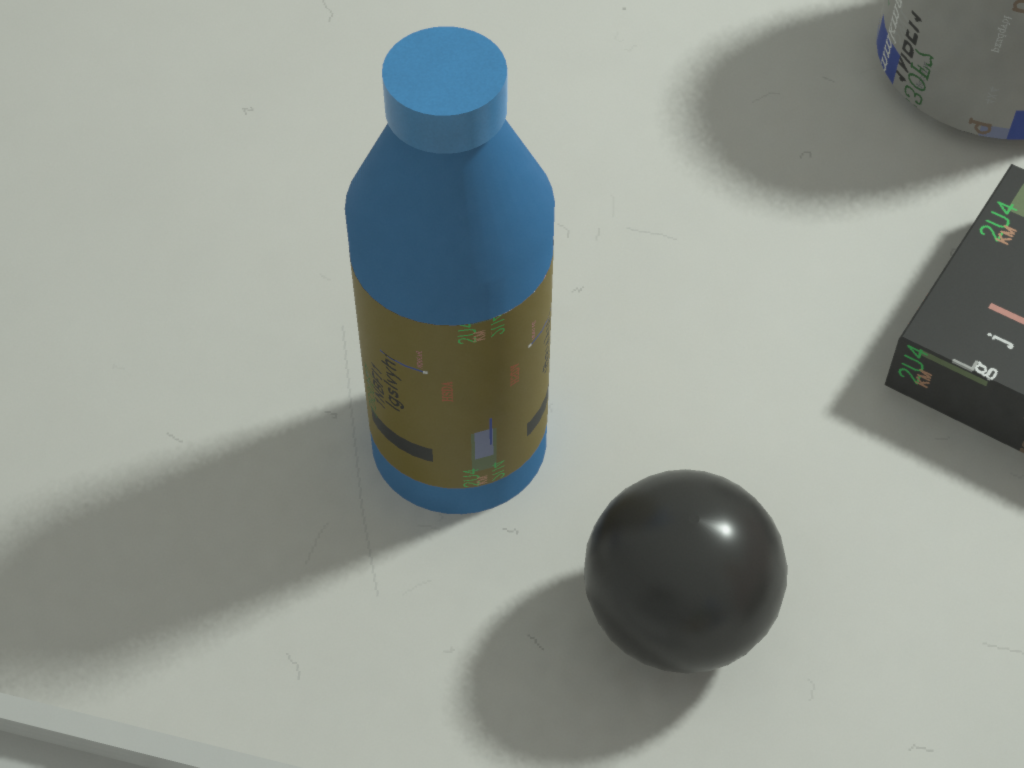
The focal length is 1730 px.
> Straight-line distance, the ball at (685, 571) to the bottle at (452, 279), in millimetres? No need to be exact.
Just about 99 millimetres.
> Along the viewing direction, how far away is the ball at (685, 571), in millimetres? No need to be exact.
457 millimetres from the camera.
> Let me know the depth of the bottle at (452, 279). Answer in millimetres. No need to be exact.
Roughly 436 millimetres from the viewpoint.
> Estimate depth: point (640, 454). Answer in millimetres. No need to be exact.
Roughly 541 millimetres.
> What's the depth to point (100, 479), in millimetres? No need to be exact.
It's roughly 535 millimetres from the lens.
